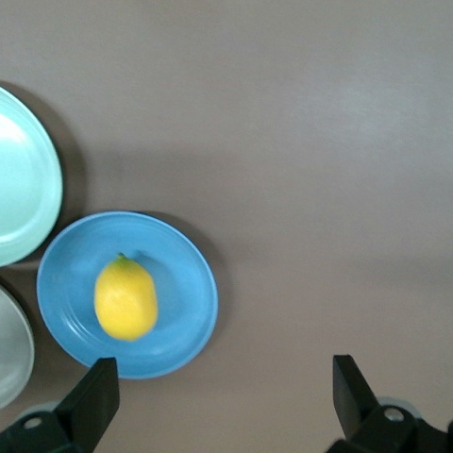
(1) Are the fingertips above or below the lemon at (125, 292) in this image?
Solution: below
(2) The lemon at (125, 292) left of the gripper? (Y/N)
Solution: Y
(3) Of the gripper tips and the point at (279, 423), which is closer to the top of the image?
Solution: the gripper tips
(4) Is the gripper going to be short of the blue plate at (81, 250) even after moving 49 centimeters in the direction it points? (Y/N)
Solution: N
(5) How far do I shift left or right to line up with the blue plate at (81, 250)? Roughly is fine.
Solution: 17 centimeters to the left
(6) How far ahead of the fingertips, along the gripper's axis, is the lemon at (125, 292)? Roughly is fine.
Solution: 19 centimeters
